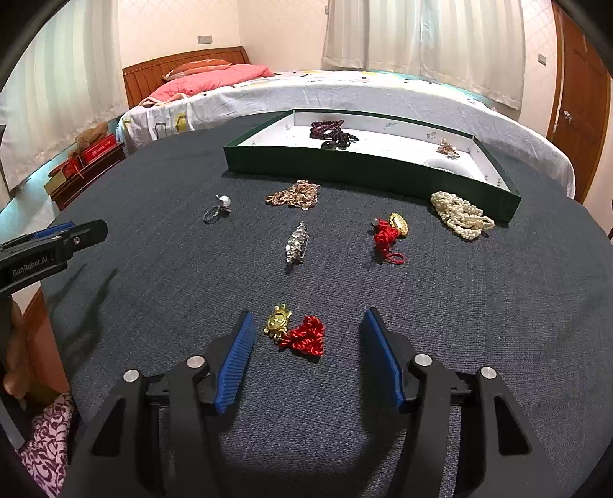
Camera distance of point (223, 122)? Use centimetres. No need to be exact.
67 centimeters
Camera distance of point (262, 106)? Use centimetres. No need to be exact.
60 centimeters
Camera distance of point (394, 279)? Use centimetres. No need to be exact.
14 centimeters
